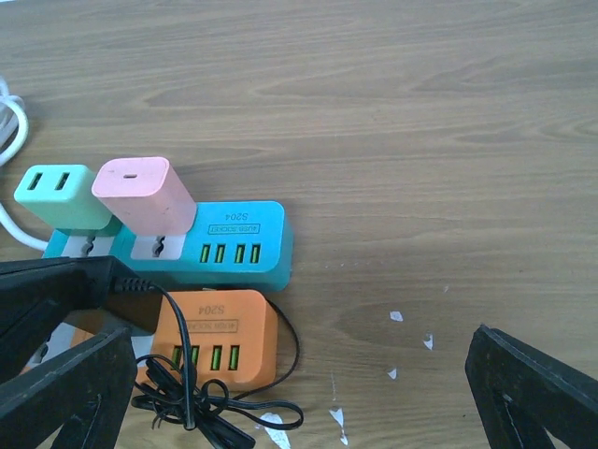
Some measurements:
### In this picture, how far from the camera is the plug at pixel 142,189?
19.1 cm

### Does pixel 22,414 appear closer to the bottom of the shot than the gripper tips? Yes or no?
yes

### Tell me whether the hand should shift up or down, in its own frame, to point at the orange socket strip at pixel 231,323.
down

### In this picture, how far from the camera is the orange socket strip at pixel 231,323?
19.4 cm

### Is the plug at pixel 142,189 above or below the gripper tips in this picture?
above

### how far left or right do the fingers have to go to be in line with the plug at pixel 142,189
left: 8.4 cm

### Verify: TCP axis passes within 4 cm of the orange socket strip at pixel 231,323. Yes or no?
no

